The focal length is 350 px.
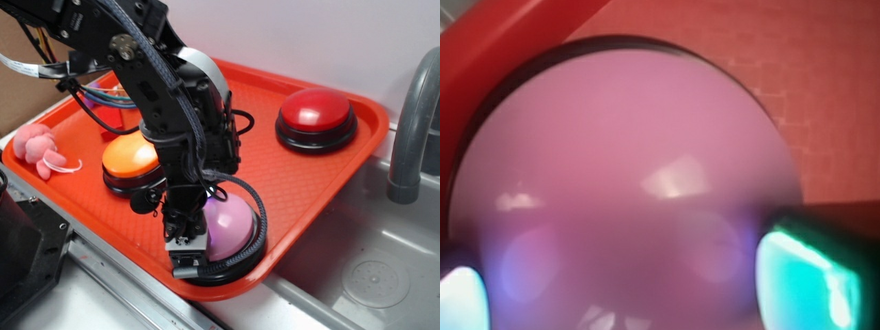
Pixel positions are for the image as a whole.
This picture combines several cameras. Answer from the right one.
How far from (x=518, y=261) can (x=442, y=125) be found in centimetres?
4.0

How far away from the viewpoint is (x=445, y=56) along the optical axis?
7.3cm

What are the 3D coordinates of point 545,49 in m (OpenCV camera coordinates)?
(-0.030, -0.030, 0.087)

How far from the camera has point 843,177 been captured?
0.112 meters

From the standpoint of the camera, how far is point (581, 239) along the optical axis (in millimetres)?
64

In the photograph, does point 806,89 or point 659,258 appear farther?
point 806,89

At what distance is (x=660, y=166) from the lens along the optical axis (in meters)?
0.066

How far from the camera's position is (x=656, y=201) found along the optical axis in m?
0.066

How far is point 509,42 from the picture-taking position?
0.257 feet

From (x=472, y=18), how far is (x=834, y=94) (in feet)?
0.340

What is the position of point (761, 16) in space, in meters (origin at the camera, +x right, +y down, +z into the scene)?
(0.031, -0.044, 0.103)

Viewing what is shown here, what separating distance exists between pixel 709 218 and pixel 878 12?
0.311 ft

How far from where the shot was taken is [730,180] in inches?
2.71

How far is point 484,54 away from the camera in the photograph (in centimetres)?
7.5

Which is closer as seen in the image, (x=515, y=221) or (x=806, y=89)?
(x=515, y=221)
